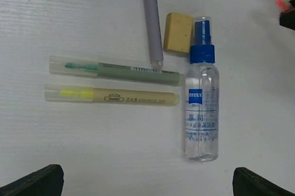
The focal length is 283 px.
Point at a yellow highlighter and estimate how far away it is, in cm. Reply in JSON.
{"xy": [113, 95], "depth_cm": 24.2}
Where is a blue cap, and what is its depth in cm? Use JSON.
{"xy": [202, 53], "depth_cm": 25.1}
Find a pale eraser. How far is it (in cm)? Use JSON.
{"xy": [178, 32], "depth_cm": 25.0}
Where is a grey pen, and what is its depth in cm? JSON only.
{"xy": [150, 12], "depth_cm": 24.3}
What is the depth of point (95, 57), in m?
0.24
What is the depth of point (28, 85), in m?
0.22
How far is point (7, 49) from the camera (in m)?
0.21
